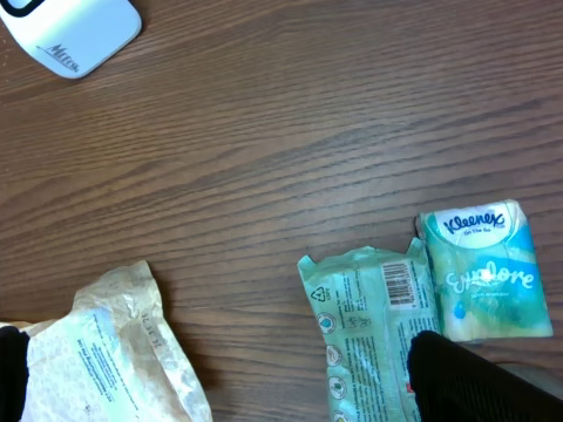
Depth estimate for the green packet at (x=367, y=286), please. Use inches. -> 9.1 inches
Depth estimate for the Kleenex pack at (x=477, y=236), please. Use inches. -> 8.2 inches
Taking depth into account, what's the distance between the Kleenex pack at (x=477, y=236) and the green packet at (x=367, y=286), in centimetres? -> 6.6 centimetres
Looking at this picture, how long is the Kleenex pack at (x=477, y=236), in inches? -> 2.8 inches
